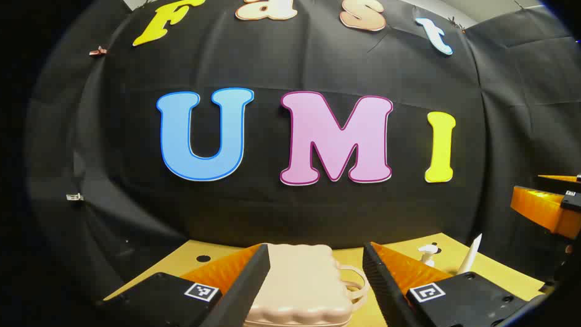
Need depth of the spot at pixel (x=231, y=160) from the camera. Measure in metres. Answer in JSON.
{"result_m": 0.568}
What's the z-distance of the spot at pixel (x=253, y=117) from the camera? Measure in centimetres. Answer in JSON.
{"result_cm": 57.8}
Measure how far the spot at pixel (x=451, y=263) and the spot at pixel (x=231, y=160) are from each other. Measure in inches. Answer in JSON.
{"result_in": 32.9}
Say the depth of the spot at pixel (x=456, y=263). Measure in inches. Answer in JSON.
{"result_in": 16.3}
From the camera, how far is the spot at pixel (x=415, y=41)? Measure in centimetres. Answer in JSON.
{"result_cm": 55.9}
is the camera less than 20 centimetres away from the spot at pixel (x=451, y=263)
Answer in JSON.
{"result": false}
